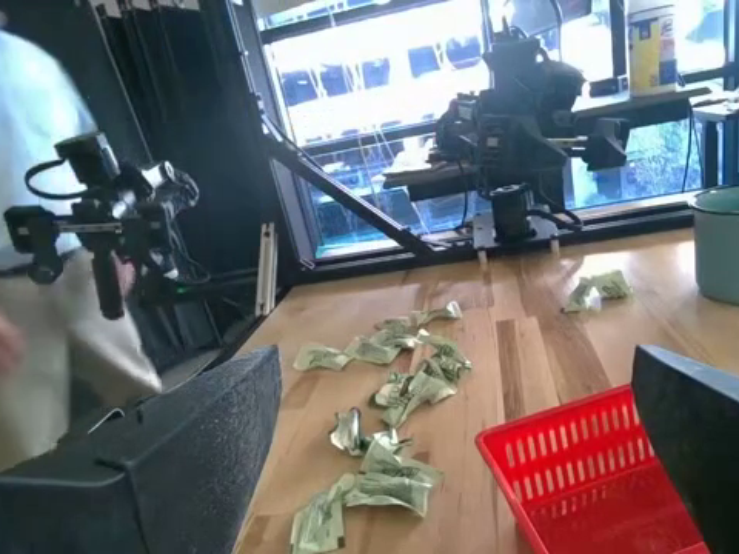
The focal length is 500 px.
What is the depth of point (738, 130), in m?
2.856
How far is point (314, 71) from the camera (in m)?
2.629
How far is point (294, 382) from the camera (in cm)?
50.9
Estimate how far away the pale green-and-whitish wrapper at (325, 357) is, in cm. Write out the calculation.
Physical span ~ 6.1 cm
Edges: (296, 357), (350, 357)
Apparent span = 350 - 296 = 54 px
Distance = focal length * physical span / apparent span = 500 * 6.1 / 54 = 56.5 cm
